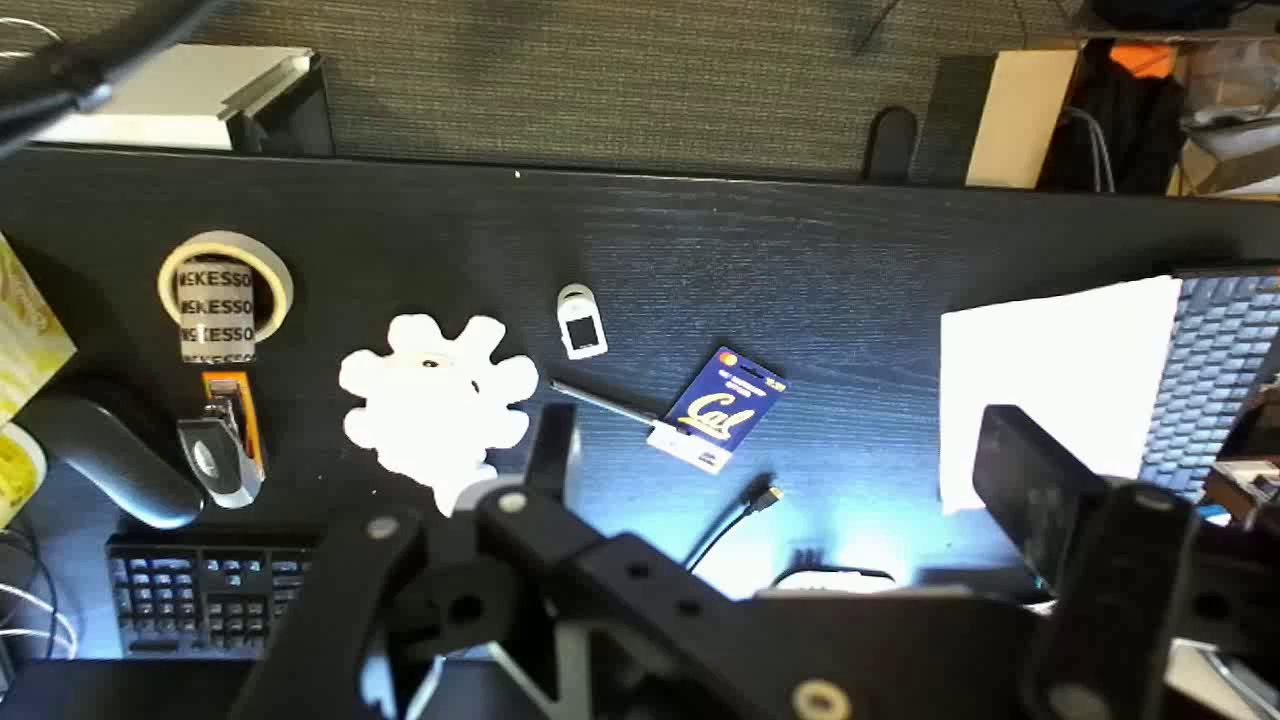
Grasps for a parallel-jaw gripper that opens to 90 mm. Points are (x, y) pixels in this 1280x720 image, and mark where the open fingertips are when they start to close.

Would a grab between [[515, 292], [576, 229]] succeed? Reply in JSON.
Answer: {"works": false, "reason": "misses"}

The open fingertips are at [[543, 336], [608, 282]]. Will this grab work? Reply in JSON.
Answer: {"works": true}

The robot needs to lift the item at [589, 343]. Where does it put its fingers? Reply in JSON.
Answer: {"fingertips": [[549, 322], [608, 307]]}

